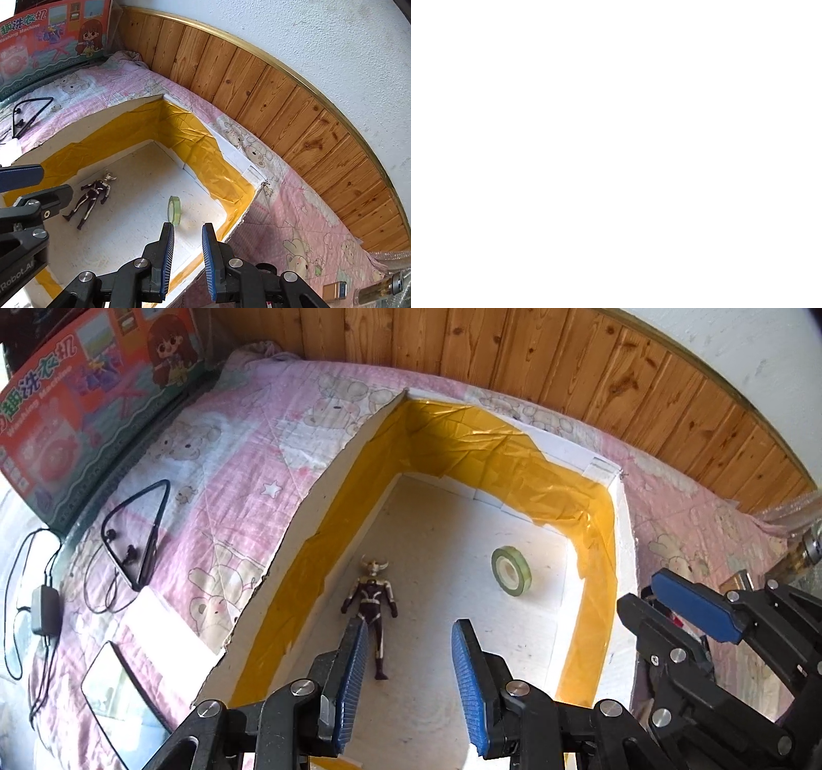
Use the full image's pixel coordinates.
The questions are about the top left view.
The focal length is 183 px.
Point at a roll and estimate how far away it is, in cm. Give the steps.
Location: (175, 211)
Endpoints: (174, 196), (174, 226)
Apparent size = 226 − 196 = 30 px
Actual size ≈ 4.4 cm
Depth = focal length × actual size / apparent size = 183 × 4.4 / 30 = 26.8 cm
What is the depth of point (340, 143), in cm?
34.6
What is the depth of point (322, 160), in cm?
40.8
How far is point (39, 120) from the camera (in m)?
0.317
